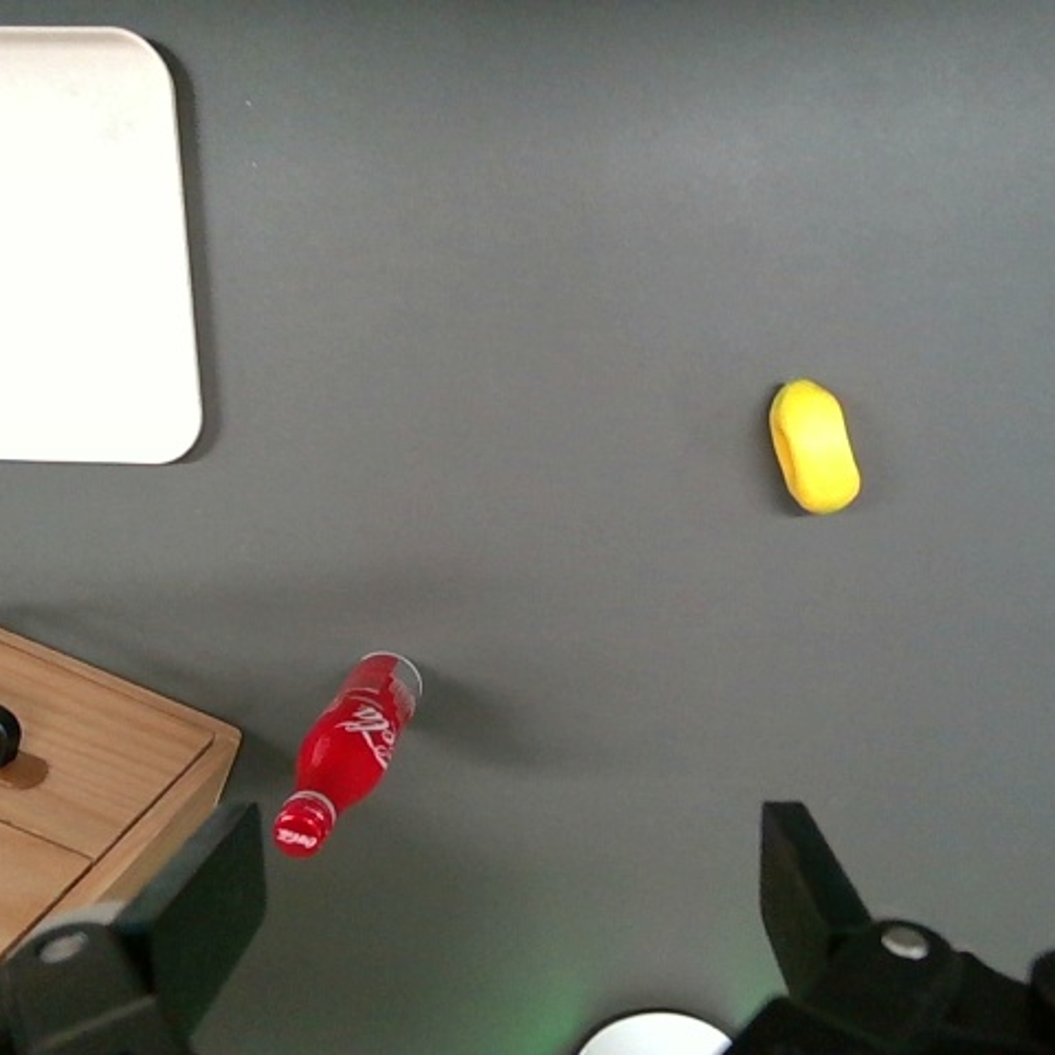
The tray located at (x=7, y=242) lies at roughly 21 in from the camera.
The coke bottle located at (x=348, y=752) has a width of 2 in.
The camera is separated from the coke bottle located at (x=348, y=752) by 19 in.
